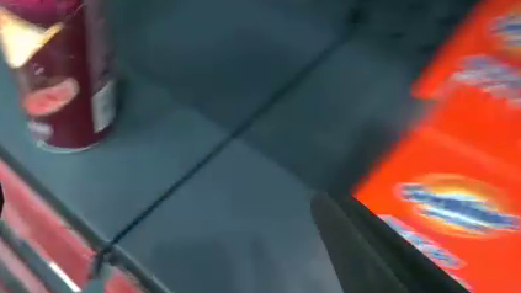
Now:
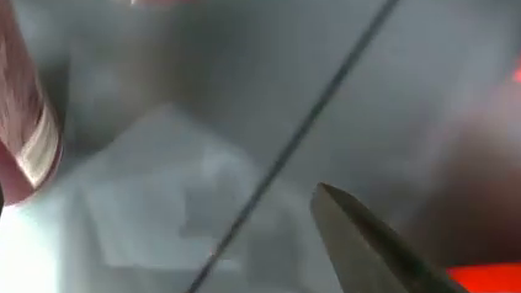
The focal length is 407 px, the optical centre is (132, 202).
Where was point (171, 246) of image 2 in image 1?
[165, 164]
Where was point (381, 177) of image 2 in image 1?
[326, 143]
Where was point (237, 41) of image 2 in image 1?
[230, 58]
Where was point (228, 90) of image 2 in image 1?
[220, 83]
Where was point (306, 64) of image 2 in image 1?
[278, 74]
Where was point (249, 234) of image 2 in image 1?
[222, 164]
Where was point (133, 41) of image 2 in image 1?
[159, 52]
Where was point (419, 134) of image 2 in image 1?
[357, 120]
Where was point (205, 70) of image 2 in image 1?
[205, 71]
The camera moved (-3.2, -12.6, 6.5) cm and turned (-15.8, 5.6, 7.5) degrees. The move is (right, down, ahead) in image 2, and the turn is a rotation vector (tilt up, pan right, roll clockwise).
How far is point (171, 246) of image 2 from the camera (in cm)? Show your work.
Same point in image 1: (165, 164)
Lens distortion: small
Without the rotation = (165, 164) rotated by (15.8, -5.6, -7.5) degrees = (113, 44)
Shift in y = 44 - 246 = -202 px
Pixels from centre = 44 - 202 = -158 px
Depth = (focal length · move down - pixels from centre · move ahead) / shift = (407 · (-12.6) - (-158) · 6.5) / (-202) = (-5128.2 - (-1027)) / (-202) = -4101.2 / (-202) = 20.3 cm
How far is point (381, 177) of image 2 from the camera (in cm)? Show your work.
Same point in image 1: (326, 143)
Lens distortion: small
Without the rotation = (326, 143) rotated by (15.8, -5.6, -7.5) degrees = (277, 1)
Shift in y = 1 - 177 = -176 px
Pixels from centre = 1 - 202 = -201 px
Depth = (focal length · move down - pixels from centre · move ahead) / shift = (407 · (-12.6) - (-201) · 6.5) / (-176) = (-5128.2 - (-1306.5)) / (-176) = -3821.7 / (-176) = 21.7 cm
